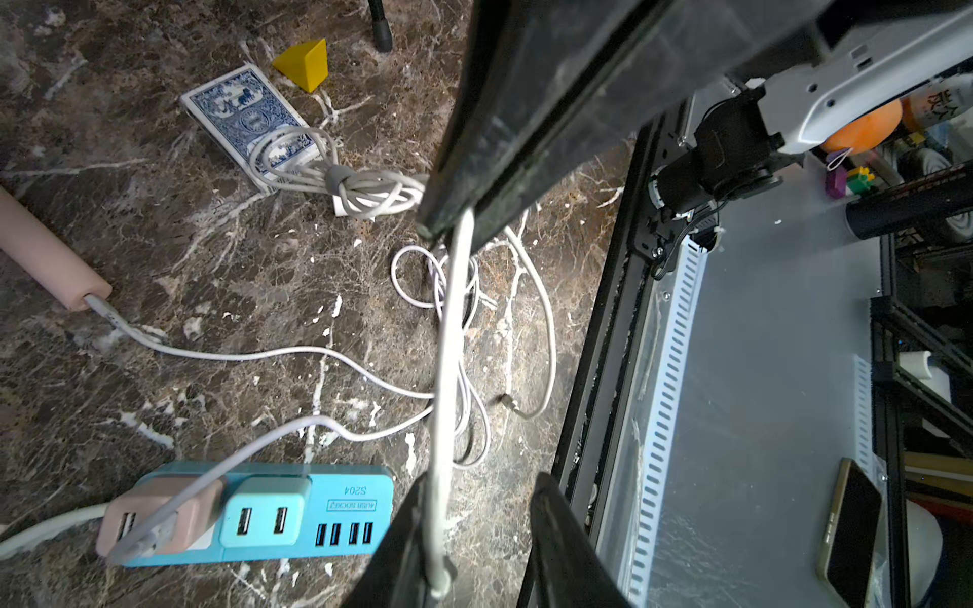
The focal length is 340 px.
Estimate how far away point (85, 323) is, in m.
0.240
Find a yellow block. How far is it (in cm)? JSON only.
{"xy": [302, 62], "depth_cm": 30.2}
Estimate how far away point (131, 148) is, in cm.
27.0
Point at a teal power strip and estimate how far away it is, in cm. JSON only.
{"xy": [339, 497], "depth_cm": 24.3}
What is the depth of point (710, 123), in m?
0.354
